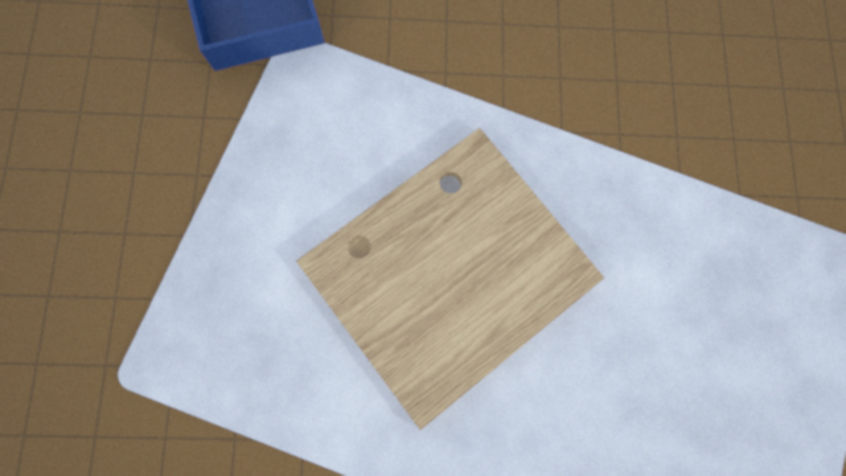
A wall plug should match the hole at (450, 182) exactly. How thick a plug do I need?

Approximately 17 mm

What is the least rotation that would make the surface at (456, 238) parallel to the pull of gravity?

Approximately 90°

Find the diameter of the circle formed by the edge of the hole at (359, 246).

Approximately 17 mm

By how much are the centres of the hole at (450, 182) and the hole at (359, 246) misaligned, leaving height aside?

Approximately 83 mm

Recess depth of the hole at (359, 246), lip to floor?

Approximately 5 mm

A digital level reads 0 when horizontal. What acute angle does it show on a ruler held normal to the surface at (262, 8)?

Approximately 90°

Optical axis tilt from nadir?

Approximately 11°

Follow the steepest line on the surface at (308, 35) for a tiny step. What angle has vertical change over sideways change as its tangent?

Approximately 90°

